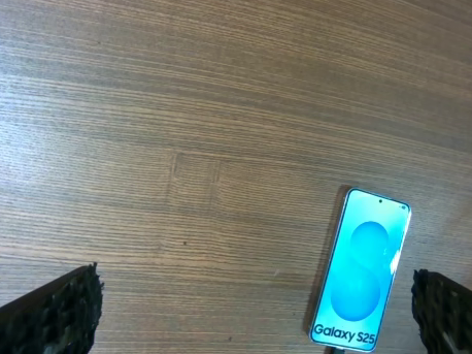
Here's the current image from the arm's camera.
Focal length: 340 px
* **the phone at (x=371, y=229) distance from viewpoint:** 12.4in.
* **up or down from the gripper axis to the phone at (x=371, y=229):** Down.
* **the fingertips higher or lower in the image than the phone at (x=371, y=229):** Lower.
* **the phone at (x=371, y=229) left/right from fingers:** Right by 4.0in.
